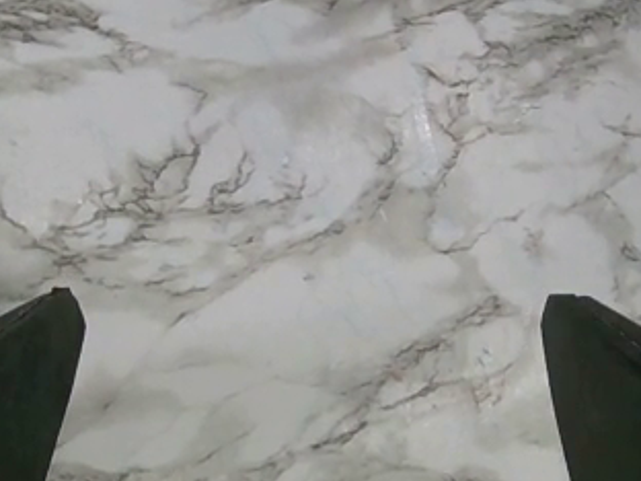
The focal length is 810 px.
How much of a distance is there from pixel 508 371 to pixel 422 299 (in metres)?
0.063

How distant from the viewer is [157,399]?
1.278ft

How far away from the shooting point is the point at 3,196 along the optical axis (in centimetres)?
37.8

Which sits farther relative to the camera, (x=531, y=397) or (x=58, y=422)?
(x=531, y=397)

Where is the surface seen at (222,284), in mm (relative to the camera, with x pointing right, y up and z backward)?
(-48, -21, -399)

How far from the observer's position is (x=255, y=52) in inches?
16.09

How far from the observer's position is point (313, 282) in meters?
0.410

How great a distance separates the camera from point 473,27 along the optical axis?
0.437m

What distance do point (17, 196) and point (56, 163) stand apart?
0.023m

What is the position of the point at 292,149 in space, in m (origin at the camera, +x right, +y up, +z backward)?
(-0.014, 0.047, -0.410)

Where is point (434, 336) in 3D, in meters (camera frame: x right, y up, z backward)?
(0.060, -0.050, -0.423)

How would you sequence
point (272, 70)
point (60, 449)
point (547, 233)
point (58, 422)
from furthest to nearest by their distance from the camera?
point (547, 233), point (272, 70), point (60, 449), point (58, 422)

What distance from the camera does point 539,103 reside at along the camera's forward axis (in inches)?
17.47

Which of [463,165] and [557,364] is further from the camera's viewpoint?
[463,165]

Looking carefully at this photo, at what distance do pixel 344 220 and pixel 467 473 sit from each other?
14.8 centimetres

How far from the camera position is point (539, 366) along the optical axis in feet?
1.431

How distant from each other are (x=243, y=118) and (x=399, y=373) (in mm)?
153

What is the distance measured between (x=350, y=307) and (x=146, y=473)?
0.127 metres

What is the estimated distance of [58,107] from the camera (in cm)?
38.5

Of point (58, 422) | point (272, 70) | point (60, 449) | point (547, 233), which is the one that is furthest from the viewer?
point (547, 233)

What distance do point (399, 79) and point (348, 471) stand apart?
20.5 centimetres

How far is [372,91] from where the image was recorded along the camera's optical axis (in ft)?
1.384

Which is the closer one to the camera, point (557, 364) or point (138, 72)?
point (557, 364)
